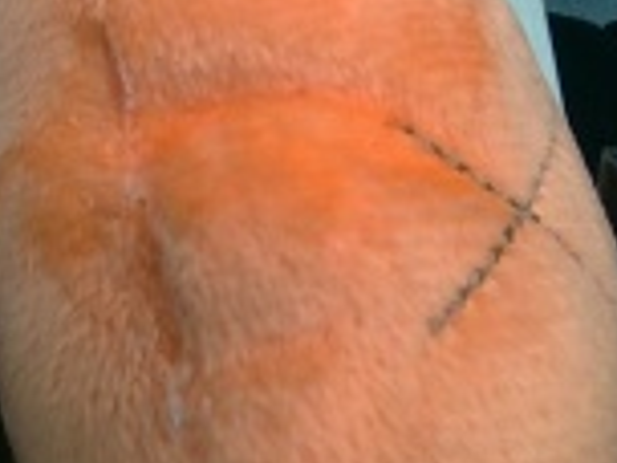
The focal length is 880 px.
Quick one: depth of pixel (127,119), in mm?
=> around 69 mm
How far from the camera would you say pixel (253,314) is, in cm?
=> around 6.2 cm
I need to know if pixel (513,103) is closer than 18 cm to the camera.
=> yes
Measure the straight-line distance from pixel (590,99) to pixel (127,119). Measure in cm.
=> around 36.2 cm
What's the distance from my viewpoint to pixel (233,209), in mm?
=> around 64 mm
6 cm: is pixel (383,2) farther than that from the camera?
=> yes
